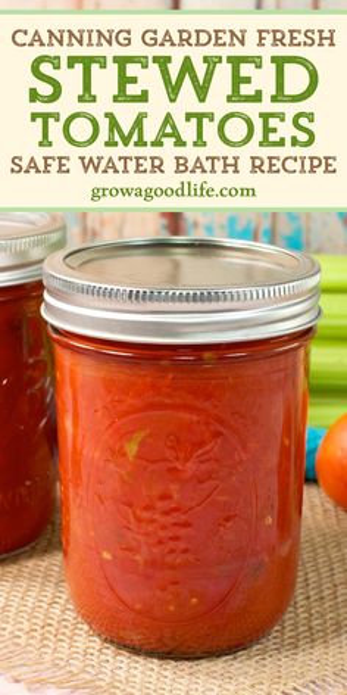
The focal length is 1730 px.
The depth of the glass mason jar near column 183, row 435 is 54.3 cm.
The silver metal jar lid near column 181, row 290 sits 54.2 cm from the camera.
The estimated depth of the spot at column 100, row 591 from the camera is 57.7 cm.
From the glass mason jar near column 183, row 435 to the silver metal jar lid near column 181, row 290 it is 4.5 cm.
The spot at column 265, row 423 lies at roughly 55.6 cm from the camera.
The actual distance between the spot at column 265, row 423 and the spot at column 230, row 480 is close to 2.2 cm.
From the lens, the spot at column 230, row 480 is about 55.2 cm away.
